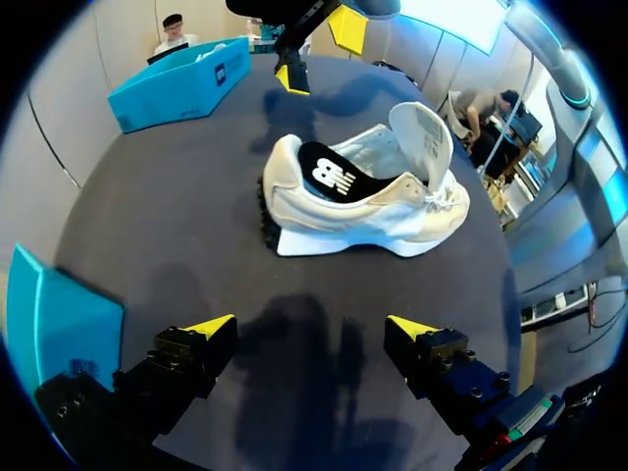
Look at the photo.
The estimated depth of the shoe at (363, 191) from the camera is 0.215 metres.
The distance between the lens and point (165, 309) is 0.190 metres.
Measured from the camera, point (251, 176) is 0.285 metres away.
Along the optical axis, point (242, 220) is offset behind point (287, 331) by 0.052 metres.
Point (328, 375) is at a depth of 0.182 metres.
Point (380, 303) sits 0.221 metres from the camera.
